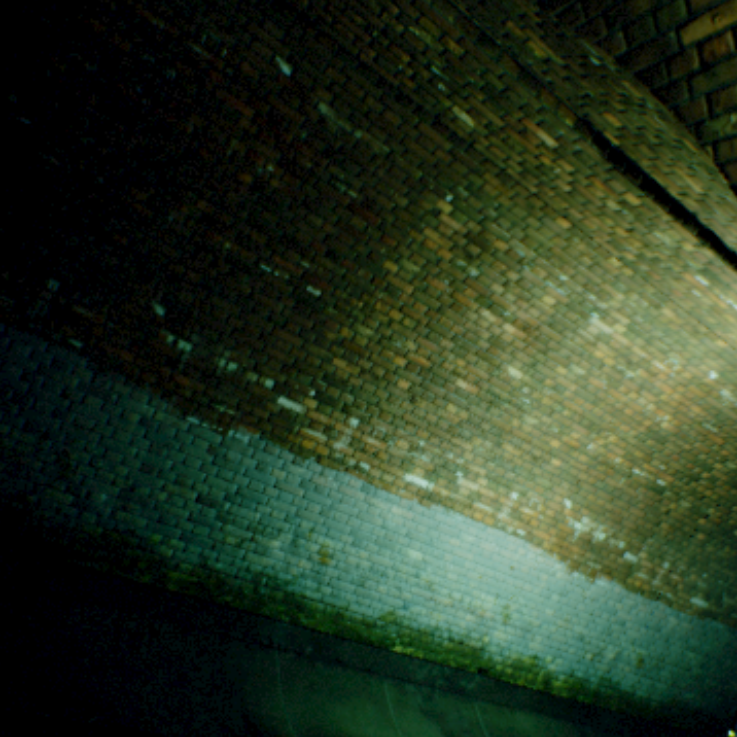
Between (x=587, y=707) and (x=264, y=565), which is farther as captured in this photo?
(x=587, y=707)

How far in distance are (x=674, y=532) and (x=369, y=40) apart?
23.1 feet

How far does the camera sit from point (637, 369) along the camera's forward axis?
681cm

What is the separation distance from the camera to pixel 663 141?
384cm

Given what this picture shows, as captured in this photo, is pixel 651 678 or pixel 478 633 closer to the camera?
pixel 478 633

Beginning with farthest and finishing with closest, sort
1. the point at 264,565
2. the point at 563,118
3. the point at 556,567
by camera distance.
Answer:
the point at 556,567 → the point at 264,565 → the point at 563,118

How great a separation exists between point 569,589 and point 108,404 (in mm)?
5672

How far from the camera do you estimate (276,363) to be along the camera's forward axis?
6.13 meters

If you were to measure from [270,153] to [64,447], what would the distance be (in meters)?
2.88

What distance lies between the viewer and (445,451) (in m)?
6.91

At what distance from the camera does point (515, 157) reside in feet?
15.4

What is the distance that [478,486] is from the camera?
7.12m

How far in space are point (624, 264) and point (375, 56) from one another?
8.33 ft

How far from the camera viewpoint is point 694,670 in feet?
28.9

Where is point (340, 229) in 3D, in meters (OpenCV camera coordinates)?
(-0.22, -1.12, 5.76)

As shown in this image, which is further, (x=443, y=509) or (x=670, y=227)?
(x=443, y=509)

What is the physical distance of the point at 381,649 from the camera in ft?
21.8

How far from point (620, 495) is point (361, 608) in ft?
11.6

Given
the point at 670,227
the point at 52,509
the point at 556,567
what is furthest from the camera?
the point at 556,567

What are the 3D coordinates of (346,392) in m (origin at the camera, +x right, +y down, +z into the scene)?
(-0.20, 0.27, 6.42)

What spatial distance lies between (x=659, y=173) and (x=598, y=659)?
633 cm

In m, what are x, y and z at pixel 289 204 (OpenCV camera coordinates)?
(-0.63, -1.28, 5.62)

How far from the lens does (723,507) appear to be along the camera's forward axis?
329 inches
